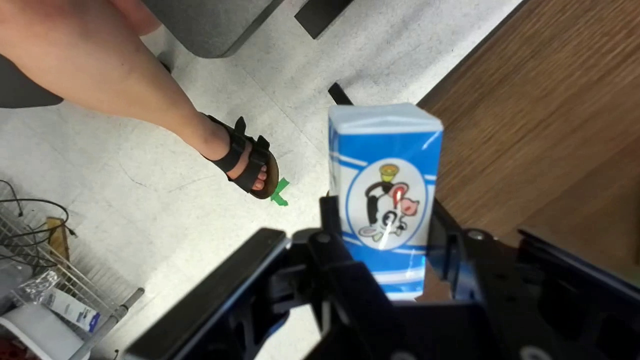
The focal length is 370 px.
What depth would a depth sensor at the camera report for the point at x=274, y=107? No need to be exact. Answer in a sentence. Seen from the camera, the point at x=274, y=107 lies at a depth of 0.96 m.
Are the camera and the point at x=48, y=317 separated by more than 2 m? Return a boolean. False
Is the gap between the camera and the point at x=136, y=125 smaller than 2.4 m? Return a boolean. True
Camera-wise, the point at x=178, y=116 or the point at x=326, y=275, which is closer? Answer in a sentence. For the point at x=178, y=116 versus the point at x=326, y=275, closer to the camera is the point at x=326, y=275.
